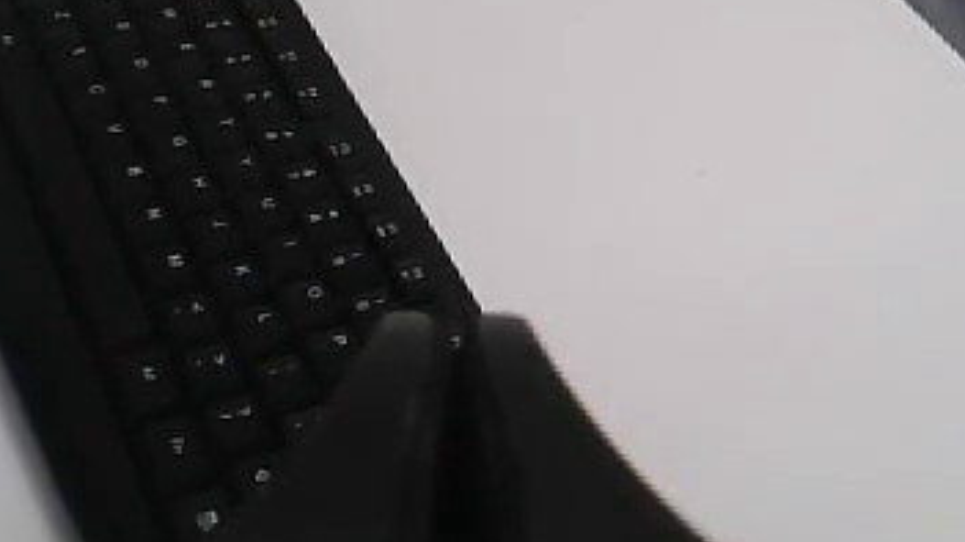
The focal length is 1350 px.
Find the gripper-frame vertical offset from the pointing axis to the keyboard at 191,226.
The gripper should go 11.5 cm down.

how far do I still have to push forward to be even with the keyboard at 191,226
Roughly 29.3 cm ahead of the tips.

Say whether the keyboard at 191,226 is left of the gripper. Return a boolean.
True

